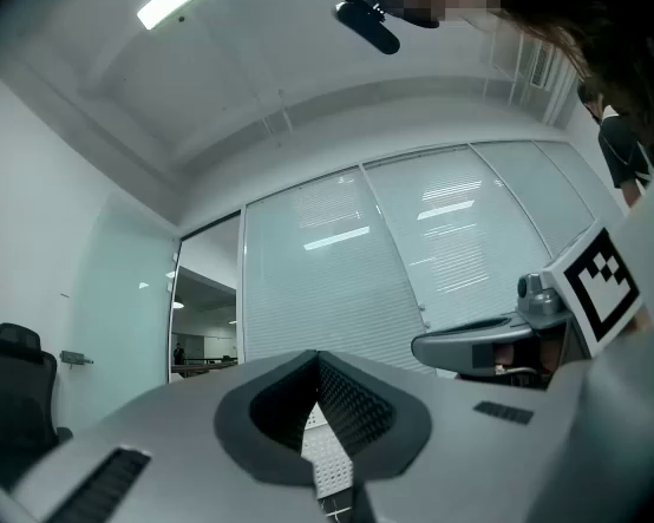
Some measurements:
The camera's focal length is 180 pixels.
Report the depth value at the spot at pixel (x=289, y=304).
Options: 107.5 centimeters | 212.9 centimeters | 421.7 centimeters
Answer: 107.5 centimeters
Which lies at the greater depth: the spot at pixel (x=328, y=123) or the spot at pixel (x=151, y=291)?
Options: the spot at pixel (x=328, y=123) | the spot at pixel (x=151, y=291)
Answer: the spot at pixel (x=328, y=123)
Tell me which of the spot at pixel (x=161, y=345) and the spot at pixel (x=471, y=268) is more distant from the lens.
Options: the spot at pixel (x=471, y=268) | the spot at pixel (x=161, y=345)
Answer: the spot at pixel (x=161, y=345)
